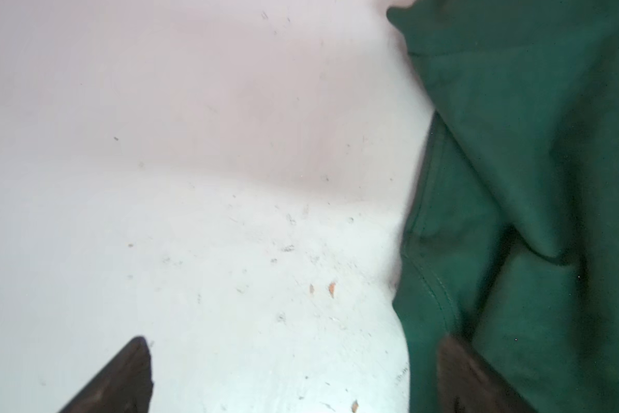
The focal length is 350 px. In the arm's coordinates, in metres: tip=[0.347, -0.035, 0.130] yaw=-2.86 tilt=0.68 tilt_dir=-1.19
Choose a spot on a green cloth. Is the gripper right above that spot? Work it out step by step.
Green cloth: at (594, 233)
Where the gripper would land: (301, 295)
Error right in the picture ~ 0.147 m
Error up in the picture ~ 0.033 m
Picture right, in the arm's axes = (cos(yaw), sin(yaw)) = (cos(-2.86), sin(-2.86)) = (-0.961, -0.278)
Picture up, in the arm's axes = (-sin(yaw), cos(yaw)) = (0.278, -0.961)
Move = error right * picture right + error up * picture up = 0.147 * (-0.961, -0.278) + 0.033 * (0.278, -0.961) = (-0.132, -0.073) m
New position = tip + move = (0.347, -0.035) + (-0.132, -0.073) = (0.215, -0.108) m
Length of the move = sqrt((-0.132)**2 + (-0.073)**2) = 0.151 m
Lined up (within 0.02 m)? 0.151 >= 0.02, so no
